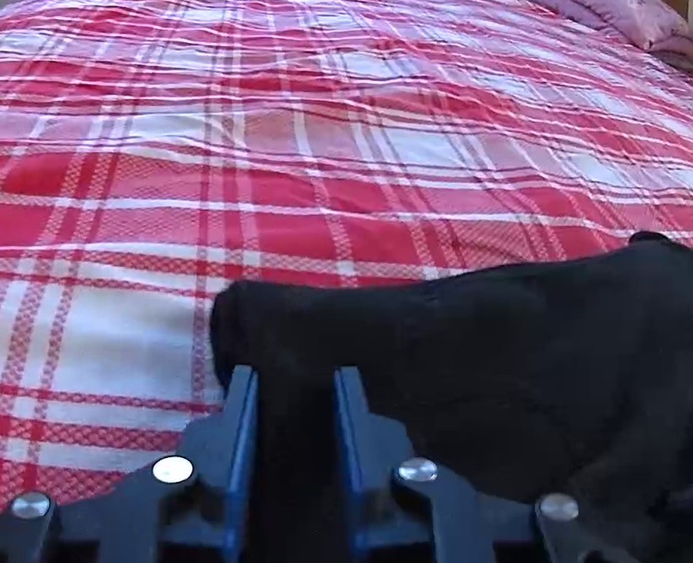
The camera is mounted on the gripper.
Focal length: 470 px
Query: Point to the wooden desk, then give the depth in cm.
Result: The camera can't see the wooden desk from here.
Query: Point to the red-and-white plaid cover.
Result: (x=126, y=197)
